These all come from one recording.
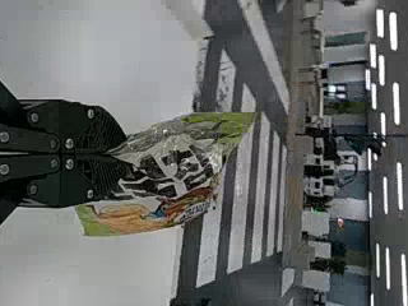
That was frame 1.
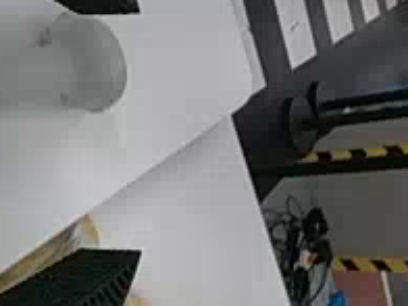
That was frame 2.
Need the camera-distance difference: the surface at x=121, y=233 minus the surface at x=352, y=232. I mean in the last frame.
-193 cm
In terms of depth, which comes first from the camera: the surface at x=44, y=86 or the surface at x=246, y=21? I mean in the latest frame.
The surface at x=44, y=86
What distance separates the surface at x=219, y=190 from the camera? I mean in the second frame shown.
59 cm
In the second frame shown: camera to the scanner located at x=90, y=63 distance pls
29 cm
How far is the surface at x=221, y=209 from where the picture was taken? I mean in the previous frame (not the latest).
281 cm
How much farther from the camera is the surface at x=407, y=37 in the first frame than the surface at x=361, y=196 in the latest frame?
450 cm
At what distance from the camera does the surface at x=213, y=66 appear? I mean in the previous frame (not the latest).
260 cm
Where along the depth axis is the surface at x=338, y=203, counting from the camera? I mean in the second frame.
239 cm
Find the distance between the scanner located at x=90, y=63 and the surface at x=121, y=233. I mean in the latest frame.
22 cm
